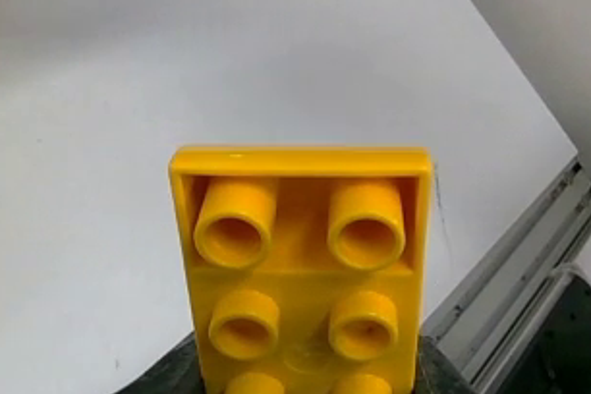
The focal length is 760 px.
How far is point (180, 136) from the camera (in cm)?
48.7
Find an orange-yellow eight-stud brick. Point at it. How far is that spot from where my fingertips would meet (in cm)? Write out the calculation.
Where the fingertips would meet: pixel (314, 347), depth ≈ 14.9 cm
Orange-yellow eight-stud brick: pixel (304, 275), depth ≈ 10.1 cm
Forward = object depth - fingertip depth = 10.1 - 14.9 = -4.8 cm
Right of the fingertips ≈ 0.1 cm
Down from the fingertips ≈ -1.5 cm
Total distance = √(forward² + right² + down²) = √((-4.8)² + 0.1² + (-1.5)²) = 5.0 cm
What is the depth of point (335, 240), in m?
0.092
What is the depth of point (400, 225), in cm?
9.3
